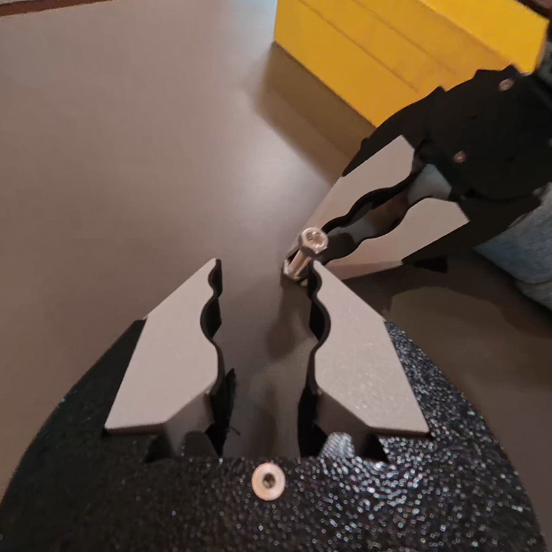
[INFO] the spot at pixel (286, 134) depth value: 11.1 in
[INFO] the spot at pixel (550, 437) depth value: 7.5 in
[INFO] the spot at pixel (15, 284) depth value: 5.7 in
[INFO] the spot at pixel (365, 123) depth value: 13.2 in
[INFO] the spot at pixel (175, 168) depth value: 8.7 in
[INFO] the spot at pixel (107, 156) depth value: 8.2 in
